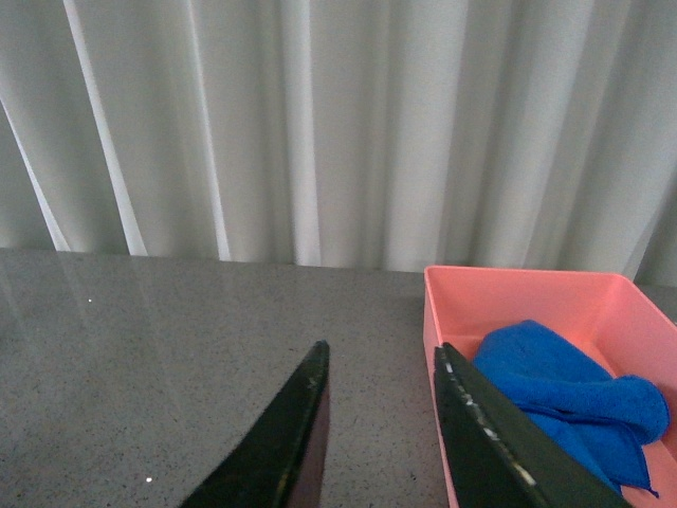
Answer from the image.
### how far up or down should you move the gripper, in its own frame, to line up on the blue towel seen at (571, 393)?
22.7 cm down

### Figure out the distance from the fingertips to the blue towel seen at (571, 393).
36.2 cm

